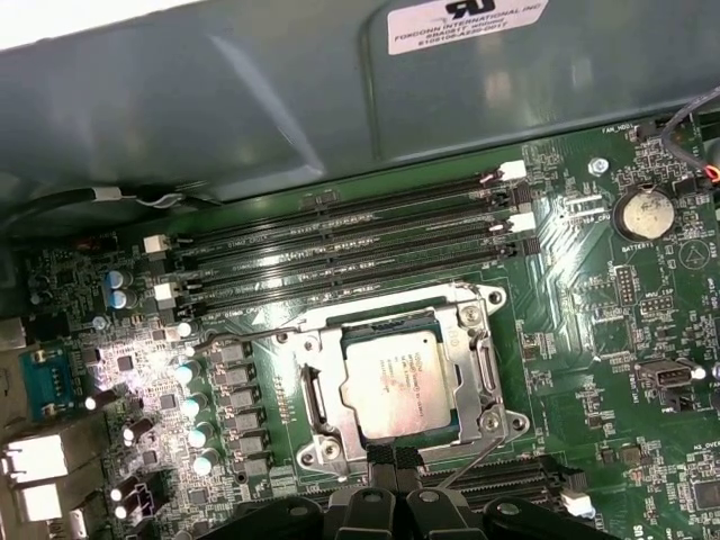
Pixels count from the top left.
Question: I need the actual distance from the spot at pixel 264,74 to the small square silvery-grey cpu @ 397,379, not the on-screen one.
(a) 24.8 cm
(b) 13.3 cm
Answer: (b)

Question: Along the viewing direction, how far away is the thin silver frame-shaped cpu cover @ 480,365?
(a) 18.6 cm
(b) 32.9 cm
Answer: (a)

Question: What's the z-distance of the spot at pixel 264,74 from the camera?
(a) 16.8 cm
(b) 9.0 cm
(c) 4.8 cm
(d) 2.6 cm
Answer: (b)

